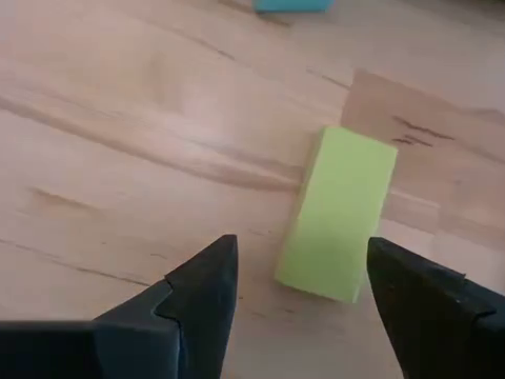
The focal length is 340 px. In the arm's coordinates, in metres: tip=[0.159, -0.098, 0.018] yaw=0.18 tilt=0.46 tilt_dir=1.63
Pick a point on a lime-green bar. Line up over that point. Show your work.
Lime-green bar: at (339, 212)
Going straight down, the gripper lands at: (301, 248)
Offset right in the image ≈ 0.014 m
Offset up in the image ≈ 0.013 m
Image right, in the arm's axes = (cos(yaw), sin(yaw)) = (cos(0.18), sin(0.18)) = (0.984, 0.179)
Image up, in the arm's axes = (-sin(yaw), cos(yaw)) = (-0.179, 0.984)
Move = offset right × image right + offset up × image up = 0.014 × (0.984, 0.179) + 0.013 × (-0.179, 0.984) = (0.011, 0.015) m
Goal = tip + move = (0.159, -0.098) + (0.011, 0.015) = (0.170, -0.083) m
Length of the move = √(0.011² + 0.015²) = 0.019 m
Lined up to begin with (within 0.02 m)? 0.019 < 0.02, so yes
